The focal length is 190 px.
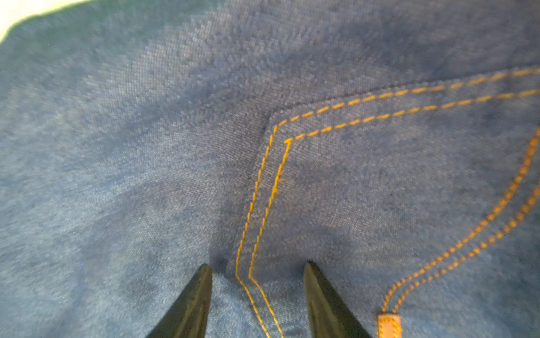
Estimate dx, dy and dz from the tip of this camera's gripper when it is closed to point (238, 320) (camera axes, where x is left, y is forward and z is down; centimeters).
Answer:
(0.9, 0.5, 2.5)

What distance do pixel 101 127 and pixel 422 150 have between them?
138 millimetres

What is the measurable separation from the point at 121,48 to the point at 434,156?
135 mm

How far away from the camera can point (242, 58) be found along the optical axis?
0.254 feet

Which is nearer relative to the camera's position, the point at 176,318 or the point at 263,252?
the point at 176,318

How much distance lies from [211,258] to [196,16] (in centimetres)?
10.4

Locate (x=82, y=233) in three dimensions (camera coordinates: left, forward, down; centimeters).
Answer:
(9.4, 10.2, 3.5)

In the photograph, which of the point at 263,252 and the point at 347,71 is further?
the point at 263,252

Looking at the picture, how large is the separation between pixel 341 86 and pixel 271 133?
33 mm

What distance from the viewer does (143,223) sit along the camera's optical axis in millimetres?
97

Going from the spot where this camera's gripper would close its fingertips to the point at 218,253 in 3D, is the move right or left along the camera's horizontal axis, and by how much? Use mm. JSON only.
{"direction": "left", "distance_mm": 19}

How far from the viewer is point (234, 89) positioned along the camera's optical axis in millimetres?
81

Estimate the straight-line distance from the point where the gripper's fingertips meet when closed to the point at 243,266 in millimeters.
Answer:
8

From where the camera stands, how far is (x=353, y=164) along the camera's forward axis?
83 millimetres

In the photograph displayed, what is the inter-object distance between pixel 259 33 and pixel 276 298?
0.379 ft

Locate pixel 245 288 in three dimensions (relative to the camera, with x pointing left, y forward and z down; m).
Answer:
(0.006, 0.100, 0.061)

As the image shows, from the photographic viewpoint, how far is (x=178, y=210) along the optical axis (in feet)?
0.31

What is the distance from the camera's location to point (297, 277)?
0.10 meters

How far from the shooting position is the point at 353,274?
92 millimetres

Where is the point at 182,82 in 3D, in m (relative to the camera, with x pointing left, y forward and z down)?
(0.032, 0.081, -0.033)

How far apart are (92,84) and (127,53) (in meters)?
0.02

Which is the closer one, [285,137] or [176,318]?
[176,318]

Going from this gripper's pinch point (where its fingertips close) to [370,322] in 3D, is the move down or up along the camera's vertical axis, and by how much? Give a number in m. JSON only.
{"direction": "down", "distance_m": 0.022}

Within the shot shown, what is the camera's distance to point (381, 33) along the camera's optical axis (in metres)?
0.07

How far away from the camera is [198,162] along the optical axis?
90mm
